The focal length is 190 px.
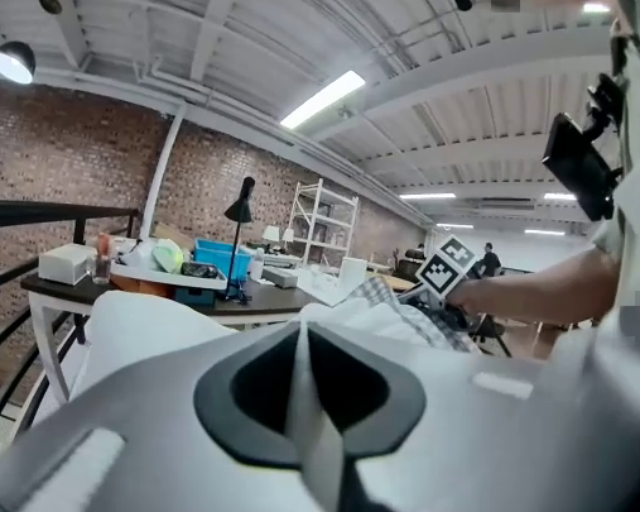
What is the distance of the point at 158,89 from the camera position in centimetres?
142.3

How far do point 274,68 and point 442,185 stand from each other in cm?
427.6

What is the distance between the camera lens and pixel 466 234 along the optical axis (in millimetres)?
5060

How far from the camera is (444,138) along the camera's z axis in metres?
2.423

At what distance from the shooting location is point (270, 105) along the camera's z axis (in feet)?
7.513

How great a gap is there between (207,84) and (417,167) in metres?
3.650

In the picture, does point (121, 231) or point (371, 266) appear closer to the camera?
point (121, 231)

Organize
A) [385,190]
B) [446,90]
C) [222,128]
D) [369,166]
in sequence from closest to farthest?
[446,90]
[222,128]
[369,166]
[385,190]

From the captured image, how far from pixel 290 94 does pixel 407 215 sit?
192.77 inches

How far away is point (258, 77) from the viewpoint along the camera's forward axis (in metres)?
1.714

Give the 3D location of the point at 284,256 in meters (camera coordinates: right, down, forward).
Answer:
(-0.481, 0.004, 2.592)

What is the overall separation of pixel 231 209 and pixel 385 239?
5.120 metres

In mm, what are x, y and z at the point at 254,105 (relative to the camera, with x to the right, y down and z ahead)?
(-970, -2302, 2285)

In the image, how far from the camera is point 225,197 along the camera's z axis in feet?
8.190

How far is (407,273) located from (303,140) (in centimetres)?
294.4

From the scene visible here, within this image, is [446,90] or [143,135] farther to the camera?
[143,135]

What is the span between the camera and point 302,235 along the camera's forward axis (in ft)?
11.358

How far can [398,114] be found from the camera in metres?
2.176

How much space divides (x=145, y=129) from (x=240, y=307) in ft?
9.263

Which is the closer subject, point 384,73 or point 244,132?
point 384,73

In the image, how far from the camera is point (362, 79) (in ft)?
3.733

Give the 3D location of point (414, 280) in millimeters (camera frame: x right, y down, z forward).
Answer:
(1708, 456, 3359)

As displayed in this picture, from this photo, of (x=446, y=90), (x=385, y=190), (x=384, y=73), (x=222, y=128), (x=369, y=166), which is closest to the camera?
(x=446, y=90)
